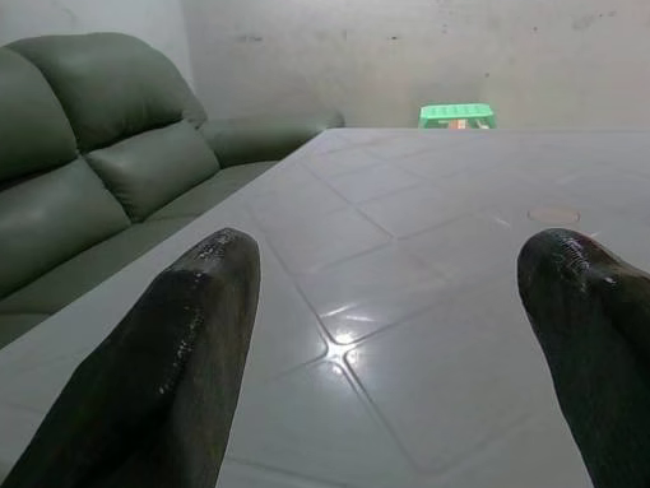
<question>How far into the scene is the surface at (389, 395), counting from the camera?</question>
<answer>Depth: 29.0 centimetres.</answer>
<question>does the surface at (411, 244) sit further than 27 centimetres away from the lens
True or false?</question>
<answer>True.</answer>
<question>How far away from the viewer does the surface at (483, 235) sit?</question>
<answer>Depth: 47.3 centimetres.</answer>
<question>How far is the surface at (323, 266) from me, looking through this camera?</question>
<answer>It's about 44.9 centimetres away.</answer>
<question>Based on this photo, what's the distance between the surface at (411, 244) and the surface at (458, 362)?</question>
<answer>Somewhere around 17.7 centimetres.</answer>
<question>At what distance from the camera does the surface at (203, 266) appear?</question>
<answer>Close to 8.3 centimetres.</answer>
